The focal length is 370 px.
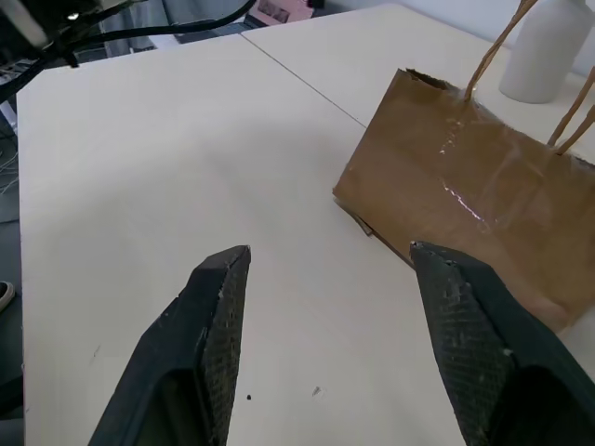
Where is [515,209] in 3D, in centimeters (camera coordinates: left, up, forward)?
(-15.0, 0.8, 24.2)

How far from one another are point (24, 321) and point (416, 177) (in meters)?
0.320

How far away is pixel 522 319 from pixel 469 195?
221mm

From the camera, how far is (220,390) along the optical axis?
0.229ft

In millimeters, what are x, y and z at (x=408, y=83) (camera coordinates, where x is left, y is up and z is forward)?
(-90, 107, 281)

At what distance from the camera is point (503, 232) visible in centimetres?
24.9

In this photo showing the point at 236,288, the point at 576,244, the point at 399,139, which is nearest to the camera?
the point at 236,288

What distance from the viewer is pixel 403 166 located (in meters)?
0.292

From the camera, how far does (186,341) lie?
6.1 cm

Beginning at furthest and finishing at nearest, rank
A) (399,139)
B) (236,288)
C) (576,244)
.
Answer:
(399,139)
(576,244)
(236,288)

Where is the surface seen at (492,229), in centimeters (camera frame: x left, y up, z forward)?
(-14.0, -0.5, 25.4)

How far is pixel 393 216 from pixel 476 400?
9.60 inches

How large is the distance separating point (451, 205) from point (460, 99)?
0.250ft

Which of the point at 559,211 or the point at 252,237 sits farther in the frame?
the point at 252,237

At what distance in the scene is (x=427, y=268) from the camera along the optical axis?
91 millimetres

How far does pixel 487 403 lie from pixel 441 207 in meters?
0.232

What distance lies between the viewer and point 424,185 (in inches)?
11.16

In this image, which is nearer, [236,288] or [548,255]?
[236,288]

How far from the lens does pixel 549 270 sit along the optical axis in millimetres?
233

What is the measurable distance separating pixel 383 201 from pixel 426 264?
220 millimetres

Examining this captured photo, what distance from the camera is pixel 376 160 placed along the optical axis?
0.306m

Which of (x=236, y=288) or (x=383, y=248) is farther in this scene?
(x=383, y=248)

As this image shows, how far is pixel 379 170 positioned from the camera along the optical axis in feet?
1.000
